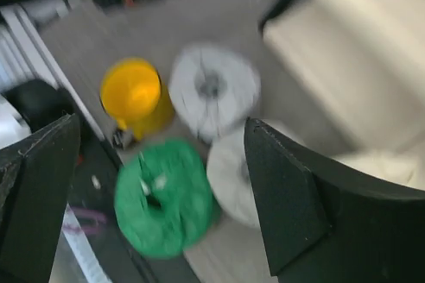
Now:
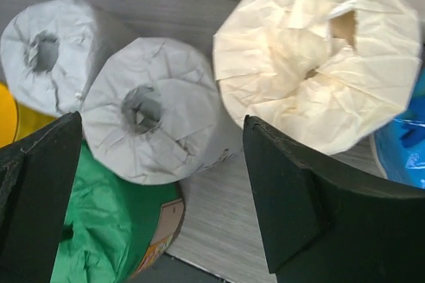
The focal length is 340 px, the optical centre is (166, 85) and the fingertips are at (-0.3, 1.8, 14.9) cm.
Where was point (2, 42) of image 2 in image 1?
[185, 57]
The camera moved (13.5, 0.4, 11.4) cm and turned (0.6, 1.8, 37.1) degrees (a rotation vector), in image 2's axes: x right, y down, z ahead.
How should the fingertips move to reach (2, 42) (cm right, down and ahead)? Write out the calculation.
Same point in image 1: (185, 57)
Lens distortion: small
Corrected for the turn = (185, 57) rotated by (-0.6, -1.8, -37.1) degrees = (155, 58)
Disparity in x = 155 - 2 = 153 px
Pixels from centre = 155 - 166 = -11 px
Depth = (focal length * move right - pixels from centre * move ahead) / disparity = (340 * 13.5 - (-11) * 11.4) / 153 = (4590 - (-125.4)) / 153 = 4715.4 / 153 = 30.8 cm
Right of the camera = (x - centre x) * depth / focal length = (2 - 166) * 30.8 / 340 = -14.9 cm
Down from the camera = (y - centre y) * depth / focal length = (42 - 85) * 30.8 / 340 = -3.9 cm
From the fingertips = (right, down, depth) - fingertips = (-14.9, -3.9, 30.8) - (-0.3, 1.8, 14.9) = (-14.6, -5.7, 15.9) cm
Would the fingertips close on that exact spot? no
